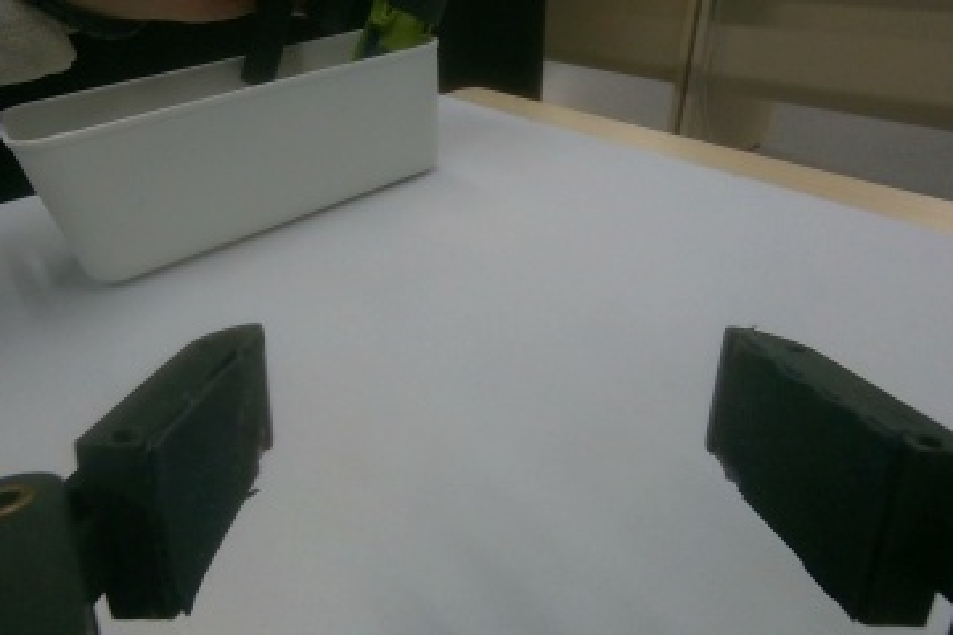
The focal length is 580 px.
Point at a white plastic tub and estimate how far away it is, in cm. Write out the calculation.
Pixel: (231, 146)
Edges: (43, 198), (436, 111)
Size in the image = √((436 − 43)² + (198 − 111)²) = 403 px
Actual size ≈ 25.6 cm
Distance = focal length × actual size ÷ size in the image = 580 × 25.6 ÷ 403 = 36.8 cm
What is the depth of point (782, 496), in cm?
8.4
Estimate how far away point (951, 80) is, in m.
1.28
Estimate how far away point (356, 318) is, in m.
0.31
